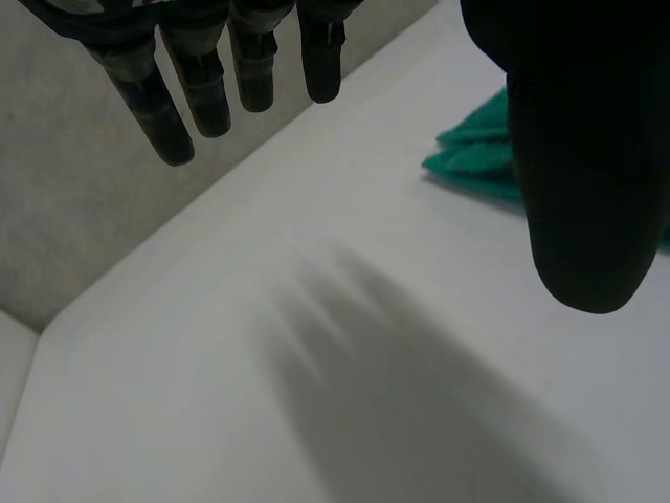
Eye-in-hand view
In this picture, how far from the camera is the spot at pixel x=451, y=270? 30.3 centimeters.
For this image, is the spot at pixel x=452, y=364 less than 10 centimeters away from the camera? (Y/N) N.
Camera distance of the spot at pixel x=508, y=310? 25.8 centimeters.
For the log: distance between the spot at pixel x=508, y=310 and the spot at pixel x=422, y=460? 10.4 centimeters.
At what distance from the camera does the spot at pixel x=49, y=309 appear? 59.5 centimeters.
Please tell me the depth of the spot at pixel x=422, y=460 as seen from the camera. 22.8 centimeters.
